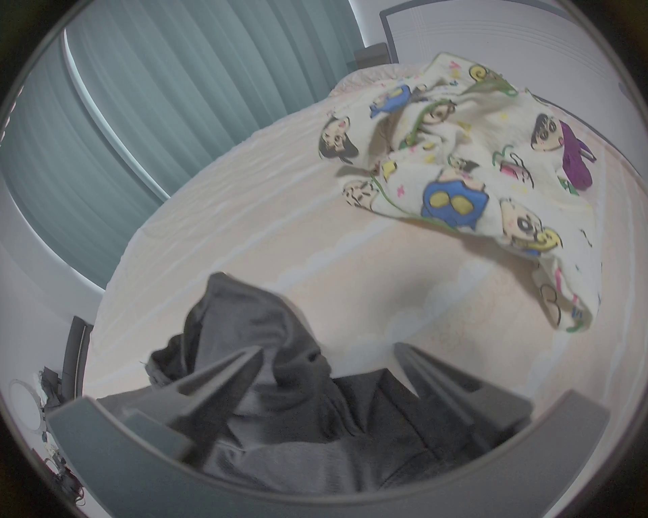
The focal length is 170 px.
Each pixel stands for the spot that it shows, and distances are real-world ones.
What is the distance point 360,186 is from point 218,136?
4.175 feet

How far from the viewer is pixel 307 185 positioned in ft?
0.72

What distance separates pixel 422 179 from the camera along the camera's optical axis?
96 millimetres

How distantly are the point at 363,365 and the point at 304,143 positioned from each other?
15.27 inches

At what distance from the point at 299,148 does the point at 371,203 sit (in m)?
0.26

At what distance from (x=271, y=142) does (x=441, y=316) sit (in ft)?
1.87

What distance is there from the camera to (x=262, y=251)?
0.573 feet

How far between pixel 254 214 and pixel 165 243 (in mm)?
312

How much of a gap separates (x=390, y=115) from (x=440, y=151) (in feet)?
0.17

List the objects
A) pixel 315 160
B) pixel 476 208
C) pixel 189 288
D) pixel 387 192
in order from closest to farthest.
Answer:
pixel 476 208
pixel 387 192
pixel 189 288
pixel 315 160

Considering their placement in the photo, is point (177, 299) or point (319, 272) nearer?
point (319, 272)

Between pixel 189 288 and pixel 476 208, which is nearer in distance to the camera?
pixel 476 208

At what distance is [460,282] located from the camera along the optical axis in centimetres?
9.4

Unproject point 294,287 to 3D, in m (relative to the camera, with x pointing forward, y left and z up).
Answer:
(0.137, 0.023, -0.022)

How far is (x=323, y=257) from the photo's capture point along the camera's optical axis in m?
0.14

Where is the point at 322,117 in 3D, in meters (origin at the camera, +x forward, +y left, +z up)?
(0.438, 0.005, 0.429)

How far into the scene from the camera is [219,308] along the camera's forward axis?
132 millimetres

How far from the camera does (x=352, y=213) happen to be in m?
0.16

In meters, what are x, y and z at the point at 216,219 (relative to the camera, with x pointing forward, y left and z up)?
(0.270, 0.185, 0.069)

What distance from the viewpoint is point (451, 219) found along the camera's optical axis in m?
0.09

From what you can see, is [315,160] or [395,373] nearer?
[395,373]

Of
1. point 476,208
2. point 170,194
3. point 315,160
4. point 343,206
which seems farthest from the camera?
point 170,194

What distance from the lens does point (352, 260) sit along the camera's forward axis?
5.21 inches
